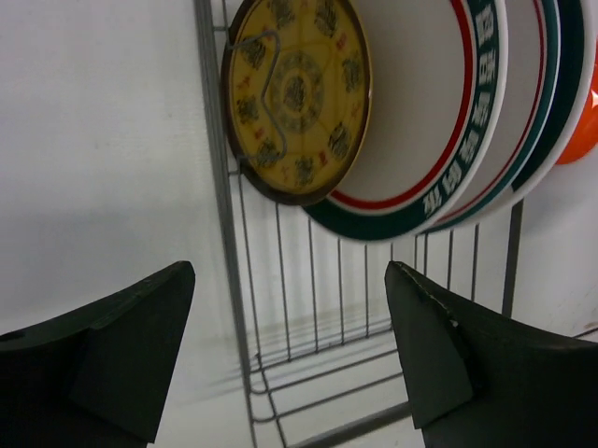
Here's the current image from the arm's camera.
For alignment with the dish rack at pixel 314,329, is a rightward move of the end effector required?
yes

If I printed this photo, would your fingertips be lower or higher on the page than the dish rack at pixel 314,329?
higher

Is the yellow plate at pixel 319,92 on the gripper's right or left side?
right

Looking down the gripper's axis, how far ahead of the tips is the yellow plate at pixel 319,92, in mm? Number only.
129

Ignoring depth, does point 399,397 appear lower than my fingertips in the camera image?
yes

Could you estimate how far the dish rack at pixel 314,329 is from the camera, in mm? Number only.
385

